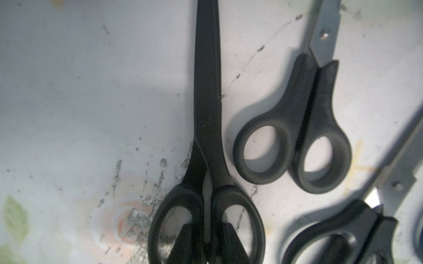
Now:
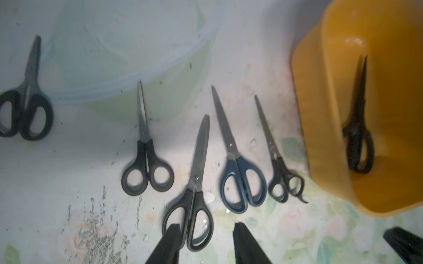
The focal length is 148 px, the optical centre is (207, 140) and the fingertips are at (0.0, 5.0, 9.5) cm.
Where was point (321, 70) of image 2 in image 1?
out of view
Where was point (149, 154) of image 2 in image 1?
[321, 99]
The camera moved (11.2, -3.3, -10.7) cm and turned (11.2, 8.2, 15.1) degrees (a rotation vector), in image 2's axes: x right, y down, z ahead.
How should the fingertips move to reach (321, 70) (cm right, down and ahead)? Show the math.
In image 1: out of view, so can't triangulate
Estimated depth ≈ 16.5 cm
Right of the camera ≈ 12.8 cm
Down from the camera ≈ -7.3 cm
Offset = (right, down, depth) - fingertips = (12.8, -7.3, 16.5) - (0.0, 5.0, 9.5) = (12.8, -12.3, 7.0) cm
Between the fingers? no
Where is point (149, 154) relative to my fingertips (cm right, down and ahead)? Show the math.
In image 1: (321, 99)
Lens distortion: small
With the camera's turn undone = (321, 99) rotated by (-11.2, -8.2, -15.1) degrees = (278, 109)
Shift in x = 278 - 149 = 129 px
Pixels from centre = 278 - 207 = 71 px
Depth = (focal length * move right - pixels from centre * move ahead) / shift = (148 * 11.2 - 71 * (-10.7)) / 129 = (1657.6 - (-759.7)) / 129 = 2417.3 / 129 = 18.7 cm
Right of the camera = (x - centre x) * depth / focal length = (149 - 207) * 18.7 / 148 = -7.3 cm
Down from the camera = (y - centre y) * depth / focal length = (154 - 140) * 18.7 / 148 = 1.8 cm
Offset = (right, down, depth) - fingertips = (-7.3, 1.8, 18.7) - (0.0, 5.0, 9.5) = (-7.3, -3.2, 9.2) cm
Between the fingers? no
